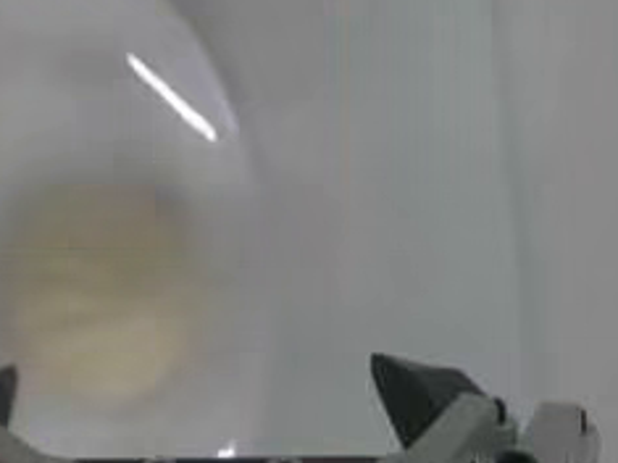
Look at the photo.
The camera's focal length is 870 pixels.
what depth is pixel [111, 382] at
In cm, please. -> ~33.9 cm.
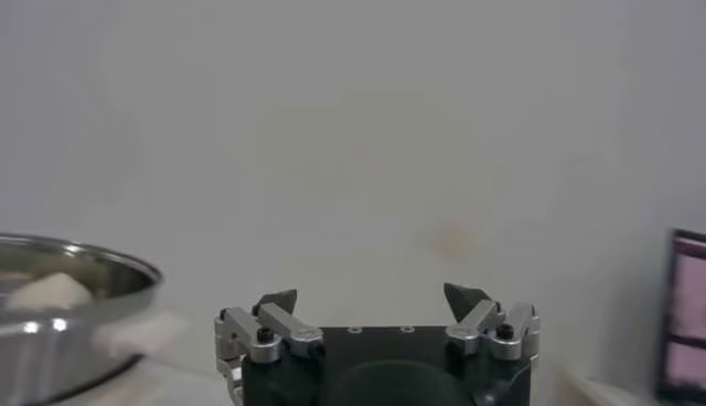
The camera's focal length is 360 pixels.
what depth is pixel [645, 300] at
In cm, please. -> ~62.3 cm.
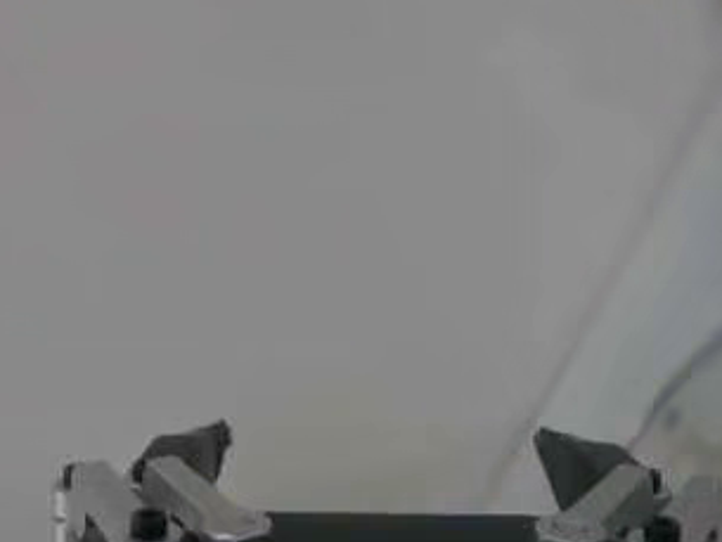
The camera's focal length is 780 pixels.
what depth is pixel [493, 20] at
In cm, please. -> ~64.0 cm.
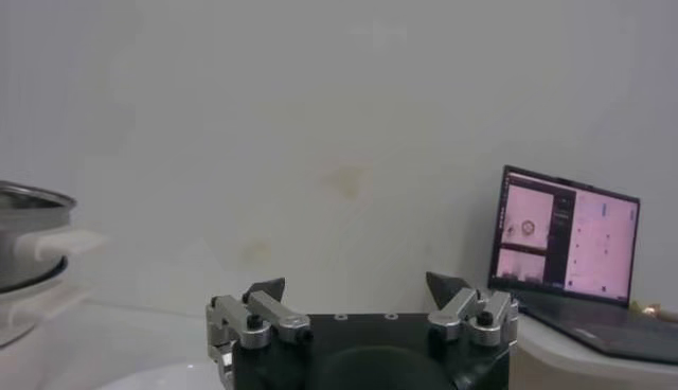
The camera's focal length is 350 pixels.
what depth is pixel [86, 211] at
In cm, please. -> ~64.9 cm.
